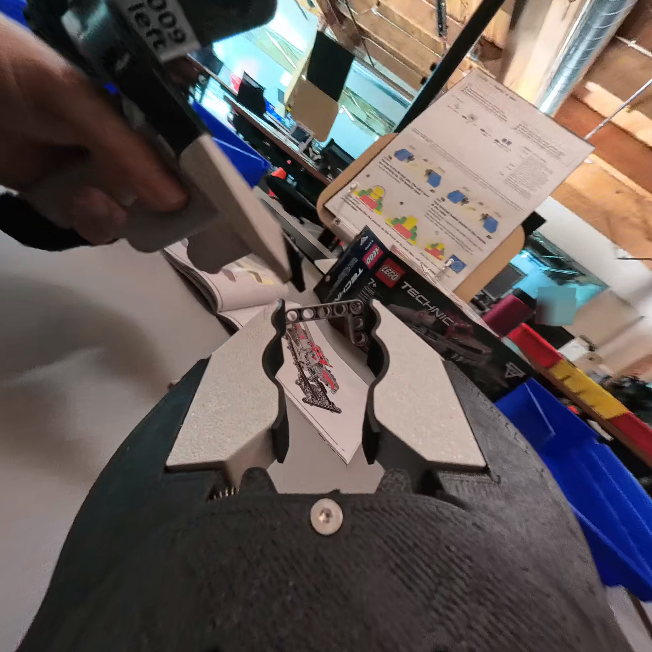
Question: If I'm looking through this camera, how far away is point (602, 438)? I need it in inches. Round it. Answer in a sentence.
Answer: Relative to the camera, point (602, 438) sits at a depth of 67 inches.

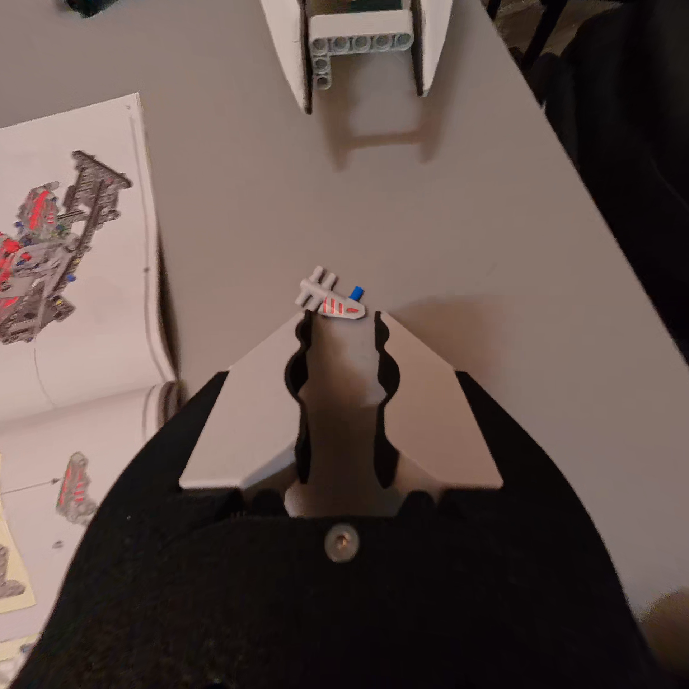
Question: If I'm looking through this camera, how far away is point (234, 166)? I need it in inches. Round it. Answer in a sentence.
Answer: Relative to the camera, point (234, 166) sits at a depth of 7 inches.

